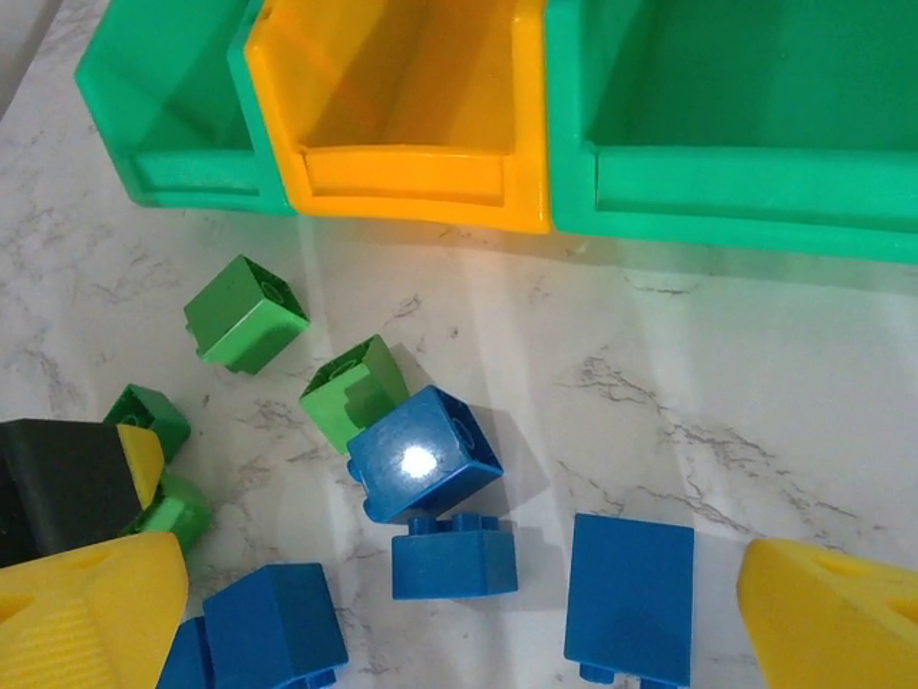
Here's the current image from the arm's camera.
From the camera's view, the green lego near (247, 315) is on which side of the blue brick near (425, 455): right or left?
left
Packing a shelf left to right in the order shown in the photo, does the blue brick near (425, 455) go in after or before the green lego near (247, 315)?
after
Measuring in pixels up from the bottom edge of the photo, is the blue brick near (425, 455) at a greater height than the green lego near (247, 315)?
no
